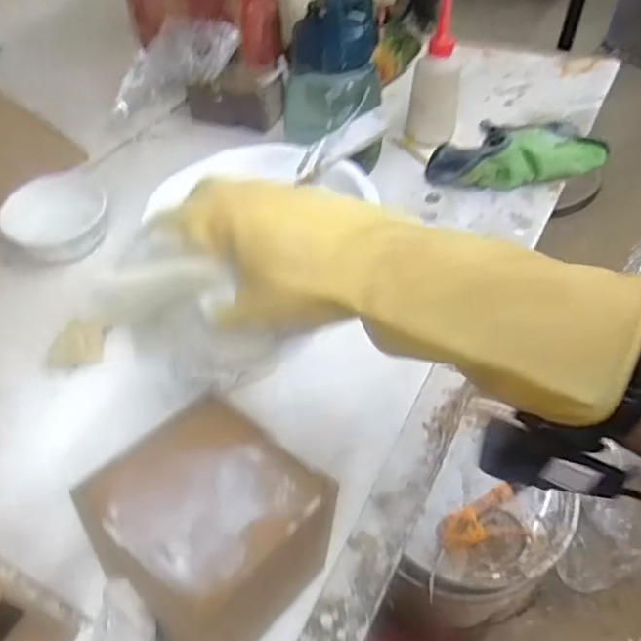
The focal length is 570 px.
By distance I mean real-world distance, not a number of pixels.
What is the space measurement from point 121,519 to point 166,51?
722 mm

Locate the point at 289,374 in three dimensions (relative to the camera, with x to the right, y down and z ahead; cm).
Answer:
(-2.9, 5.1, 51.7)

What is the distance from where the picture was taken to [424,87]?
2.394 feet

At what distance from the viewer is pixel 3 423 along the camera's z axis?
506mm

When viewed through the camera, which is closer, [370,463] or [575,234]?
[370,463]

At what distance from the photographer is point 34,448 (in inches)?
19.13

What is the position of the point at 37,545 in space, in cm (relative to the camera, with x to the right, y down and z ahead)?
(-22.3, 17.8, 42.2)

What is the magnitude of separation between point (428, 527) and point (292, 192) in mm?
691

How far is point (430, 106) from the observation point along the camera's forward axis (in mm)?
739

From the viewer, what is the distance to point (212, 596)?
0.904 ft

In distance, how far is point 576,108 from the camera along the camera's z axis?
78.6 centimetres

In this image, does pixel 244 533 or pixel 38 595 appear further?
pixel 38 595

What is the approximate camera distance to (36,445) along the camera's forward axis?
19.22 inches

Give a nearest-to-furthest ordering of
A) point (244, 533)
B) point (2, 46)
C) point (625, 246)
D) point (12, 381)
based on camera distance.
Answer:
1. point (244, 533)
2. point (12, 381)
3. point (2, 46)
4. point (625, 246)

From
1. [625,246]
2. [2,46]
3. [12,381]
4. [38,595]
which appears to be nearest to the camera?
[38,595]

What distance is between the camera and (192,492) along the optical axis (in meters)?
0.321

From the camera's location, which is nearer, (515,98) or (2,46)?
(515,98)

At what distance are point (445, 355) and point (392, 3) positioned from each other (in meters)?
0.727

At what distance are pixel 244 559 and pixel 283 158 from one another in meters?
0.419

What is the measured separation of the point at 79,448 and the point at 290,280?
0.321 meters

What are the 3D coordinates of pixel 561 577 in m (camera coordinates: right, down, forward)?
(0.454, 0.488, 1.050)

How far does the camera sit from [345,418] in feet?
1.607

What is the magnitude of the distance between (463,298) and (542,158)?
19.07 inches
